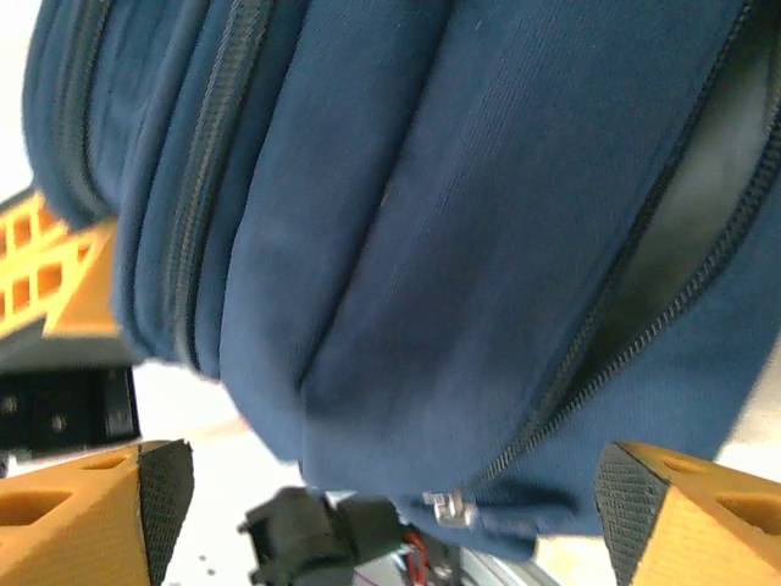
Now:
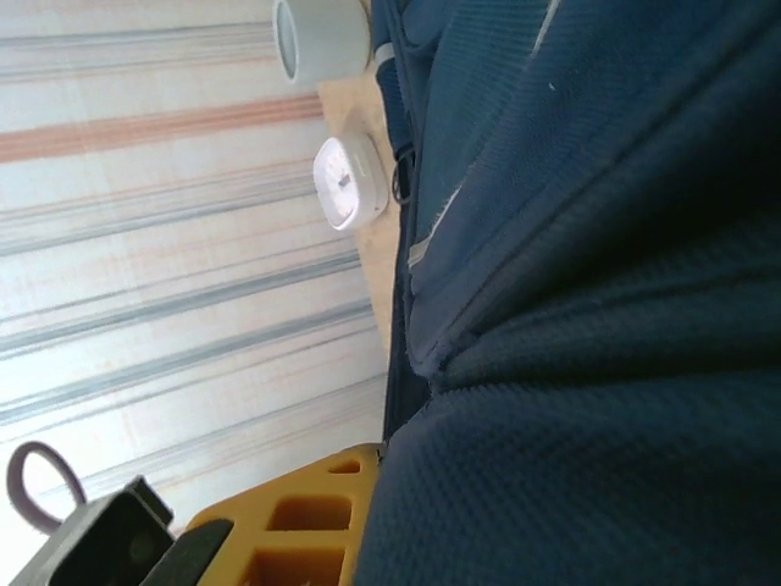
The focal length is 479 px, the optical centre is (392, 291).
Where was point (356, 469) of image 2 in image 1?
on the gripper
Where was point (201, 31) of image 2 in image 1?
out of view
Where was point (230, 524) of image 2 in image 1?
on the gripper
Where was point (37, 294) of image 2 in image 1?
out of view
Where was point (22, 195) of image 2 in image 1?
out of view
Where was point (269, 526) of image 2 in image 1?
on the gripper
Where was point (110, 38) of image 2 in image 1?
out of view
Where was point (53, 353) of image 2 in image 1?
out of view
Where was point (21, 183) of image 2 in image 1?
out of view
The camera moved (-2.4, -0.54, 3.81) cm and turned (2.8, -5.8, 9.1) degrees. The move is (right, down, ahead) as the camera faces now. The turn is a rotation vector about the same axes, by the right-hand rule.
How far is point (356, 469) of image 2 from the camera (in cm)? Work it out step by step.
Same point in image 1: it moves with the camera, so can't triangulate
Depth: about 8.1 cm
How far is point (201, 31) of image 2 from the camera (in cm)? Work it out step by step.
Same point in image 1: out of view, so can't triangulate
Depth: about 62.6 cm
